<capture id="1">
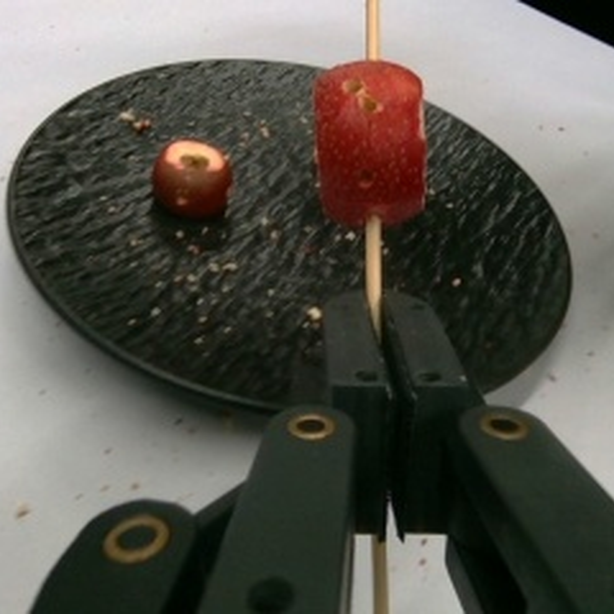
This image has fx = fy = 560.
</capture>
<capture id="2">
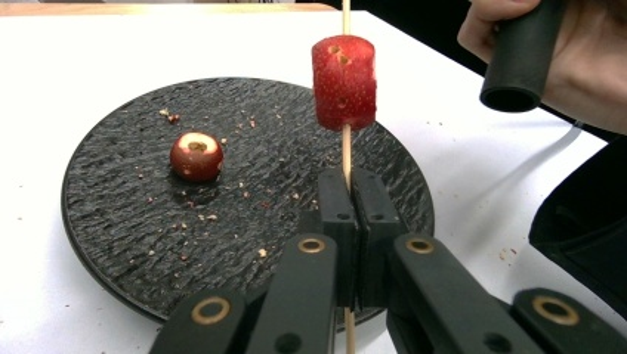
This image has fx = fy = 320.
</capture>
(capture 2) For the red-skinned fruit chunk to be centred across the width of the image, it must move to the right.
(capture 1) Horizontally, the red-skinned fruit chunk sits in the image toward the left.
